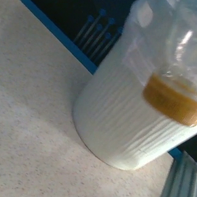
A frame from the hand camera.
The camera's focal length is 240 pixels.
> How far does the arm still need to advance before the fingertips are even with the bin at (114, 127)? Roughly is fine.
30 cm
